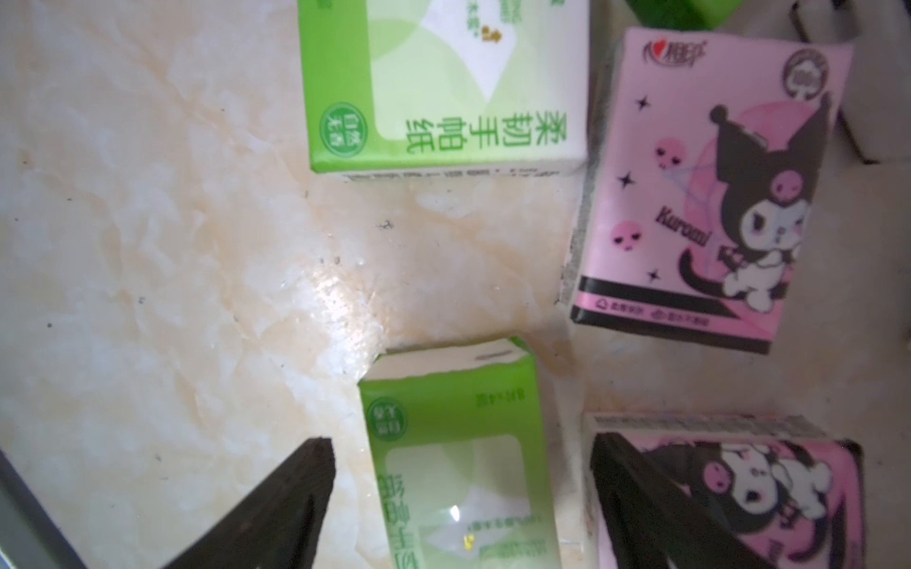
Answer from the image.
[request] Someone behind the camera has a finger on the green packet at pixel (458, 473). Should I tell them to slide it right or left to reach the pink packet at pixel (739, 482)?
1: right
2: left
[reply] 1
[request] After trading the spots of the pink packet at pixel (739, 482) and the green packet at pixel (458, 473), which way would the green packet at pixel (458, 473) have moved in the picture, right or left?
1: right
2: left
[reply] 1
